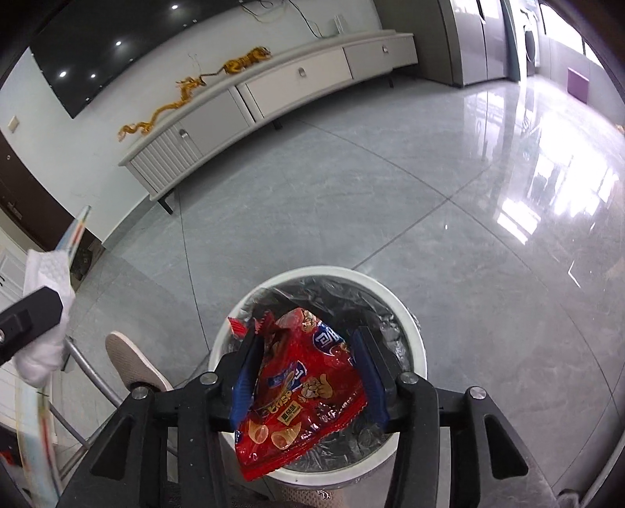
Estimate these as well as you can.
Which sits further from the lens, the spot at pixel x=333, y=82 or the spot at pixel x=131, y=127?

The spot at pixel x=333, y=82.

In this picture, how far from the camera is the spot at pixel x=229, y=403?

About 6.9 cm.

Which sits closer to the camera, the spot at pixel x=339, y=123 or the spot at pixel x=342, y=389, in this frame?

The spot at pixel x=342, y=389.

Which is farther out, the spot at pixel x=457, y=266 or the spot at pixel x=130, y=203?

The spot at pixel x=130, y=203.

